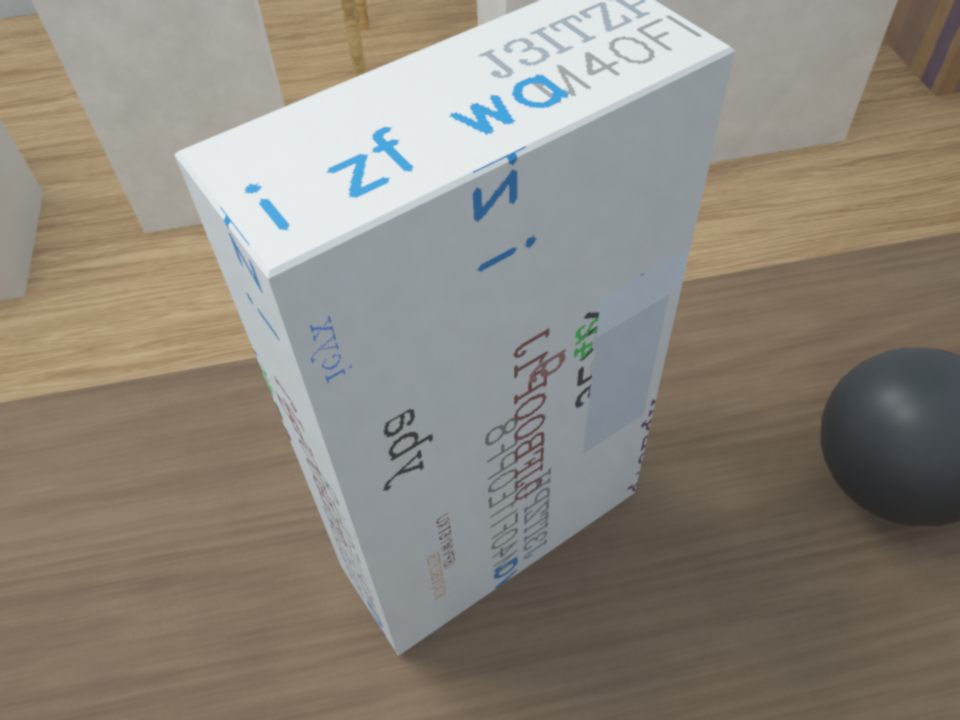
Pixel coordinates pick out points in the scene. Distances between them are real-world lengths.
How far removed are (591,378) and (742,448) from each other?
11.4 centimetres

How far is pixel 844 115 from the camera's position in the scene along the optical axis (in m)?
1.72

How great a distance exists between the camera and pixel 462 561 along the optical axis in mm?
238

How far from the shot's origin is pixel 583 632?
0.855 ft

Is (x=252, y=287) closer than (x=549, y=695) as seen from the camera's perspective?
Yes

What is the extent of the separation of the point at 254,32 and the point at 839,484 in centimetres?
136.3

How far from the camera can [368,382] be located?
155 mm

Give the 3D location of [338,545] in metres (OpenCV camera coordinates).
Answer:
(-0.042, 0.054, 0.246)

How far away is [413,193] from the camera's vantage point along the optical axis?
133 millimetres

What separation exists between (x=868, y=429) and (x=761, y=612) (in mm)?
66

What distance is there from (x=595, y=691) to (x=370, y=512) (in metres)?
0.11

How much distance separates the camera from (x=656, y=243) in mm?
184

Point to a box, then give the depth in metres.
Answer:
[470,285], 0.154 metres

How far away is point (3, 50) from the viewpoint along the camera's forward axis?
6.917 feet

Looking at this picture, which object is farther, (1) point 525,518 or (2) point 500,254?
(1) point 525,518

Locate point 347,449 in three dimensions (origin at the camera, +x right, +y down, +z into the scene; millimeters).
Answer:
(-26, 18, 166)

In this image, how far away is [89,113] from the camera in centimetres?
145.0

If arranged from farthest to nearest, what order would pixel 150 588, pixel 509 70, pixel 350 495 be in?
pixel 150 588 → pixel 350 495 → pixel 509 70
